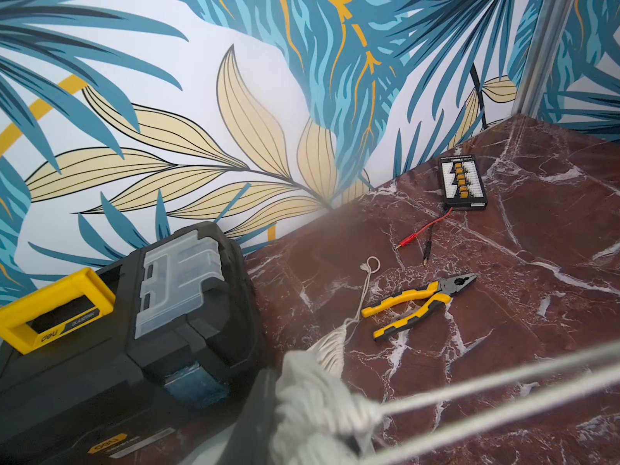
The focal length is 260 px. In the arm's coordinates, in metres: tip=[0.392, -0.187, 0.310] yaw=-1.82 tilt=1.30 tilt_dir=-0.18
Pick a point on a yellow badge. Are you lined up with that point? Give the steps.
Yellow badge: at (107, 444)
Where the gripper would land, going straight down: below the image
Error right in the image ≈ -0.296 m
Error up in the image ≈ 0.033 m
Image right, in the arm's axes = (cos(yaw), sin(yaw)) = (cos(-1.82), sin(-1.82)) = (-0.247, -0.969)
Image up, in the arm's axes = (-sin(yaw), cos(yaw)) = (0.969, -0.247)
Move = error right × image right + error up × image up = -0.296 × (-0.247, -0.969) + 0.033 × (0.969, -0.247) = (0.105, 0.279) m
New position = tip + move = (0.392, -0.187) + (0.105, 0.279) = (0.497, 0.092) m
Length of the move = √(0.105² + 0.279²) = 0.298 m
Lined up (within 0.02 m)? 0.298 ≥ 0.02, so no
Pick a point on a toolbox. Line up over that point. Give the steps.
Toolbox: at (79, 383)
Where the gripper would land, going straight down: below the image
Error right in the image ≈ -0.255 m
Error up in the image ≈ 0.061 m
Image right, in the arm's axes = (cos(yaw), sin(yaw)) = (cos(-1.82), sin(-1.82)) = (-0.247, -0.969)
Image up, in the arm's axes = (-sin(yaw), cos(yaw)) = (0.969, -0.247)
Move = error right × image right + error up × image up = -0.255 × (-0.247, -0.969) + 0.061 × (0.969, -0.247) = (0.122, 0.232) m
New position = tip + move = (0.392, -0.187) + (0.122, 0.232) = (0.514, 0.045) m
Length of the move = √(0.122² + 0.232²) = 0.262 m
Lined up to begin with (within 0.02 m)? 0.262 ≥ 0.02, so no
